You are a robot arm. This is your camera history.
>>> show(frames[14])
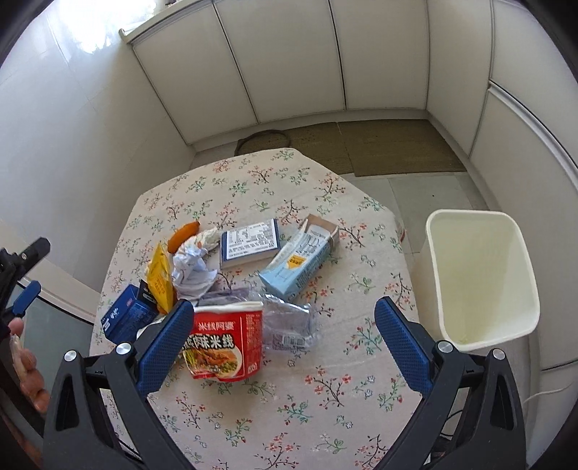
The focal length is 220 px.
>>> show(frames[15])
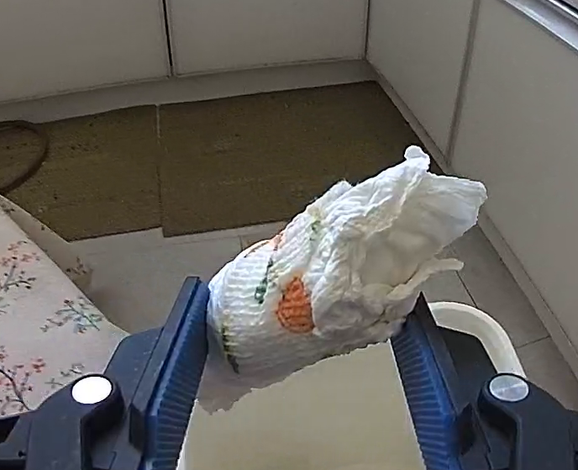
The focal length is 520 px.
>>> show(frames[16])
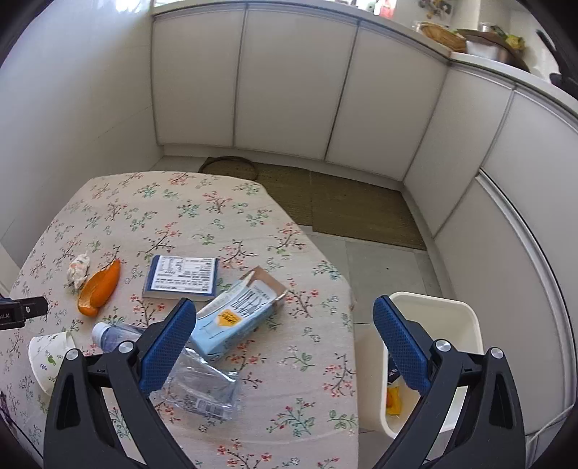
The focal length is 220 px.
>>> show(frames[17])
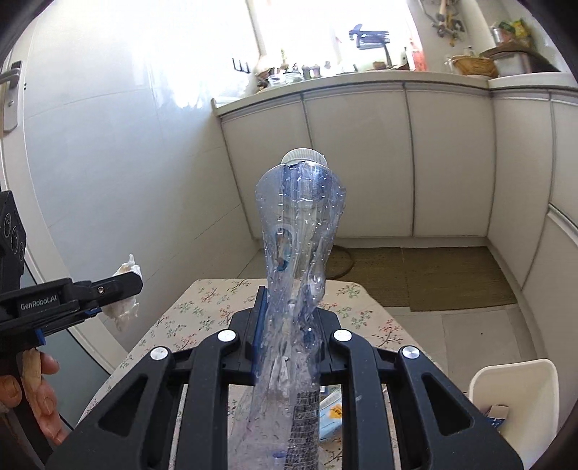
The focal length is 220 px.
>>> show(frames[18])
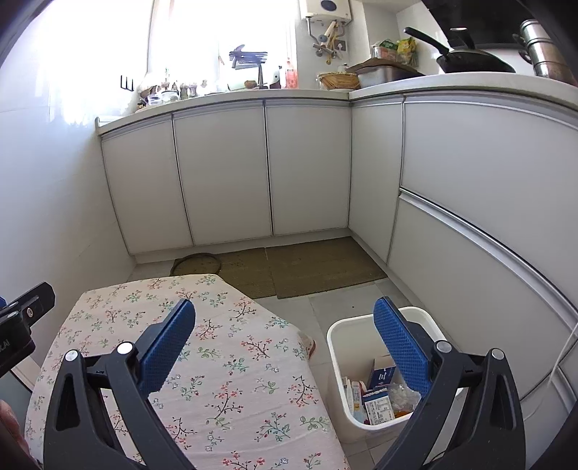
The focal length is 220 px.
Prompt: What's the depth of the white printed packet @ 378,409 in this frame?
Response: 339 mm

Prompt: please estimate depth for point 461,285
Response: 443 mm

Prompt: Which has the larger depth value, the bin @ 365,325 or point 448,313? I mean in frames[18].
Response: Point 448,313

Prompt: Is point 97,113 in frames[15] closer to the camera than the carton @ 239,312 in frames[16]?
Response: No

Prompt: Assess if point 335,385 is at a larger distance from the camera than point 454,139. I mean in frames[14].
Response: No

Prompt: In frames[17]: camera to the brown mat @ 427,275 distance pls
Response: 757 mm

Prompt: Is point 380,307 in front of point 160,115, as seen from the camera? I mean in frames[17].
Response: Yes

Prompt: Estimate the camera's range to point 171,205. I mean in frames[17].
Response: 697 mm

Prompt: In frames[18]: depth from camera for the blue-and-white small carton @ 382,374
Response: 425 mm

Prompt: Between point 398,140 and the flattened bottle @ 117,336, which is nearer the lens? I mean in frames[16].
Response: The flattened bottle @ 117,336

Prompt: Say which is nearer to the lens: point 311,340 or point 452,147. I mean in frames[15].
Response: Point 311,340

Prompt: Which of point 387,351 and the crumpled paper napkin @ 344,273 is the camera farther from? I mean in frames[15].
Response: Point 387,351

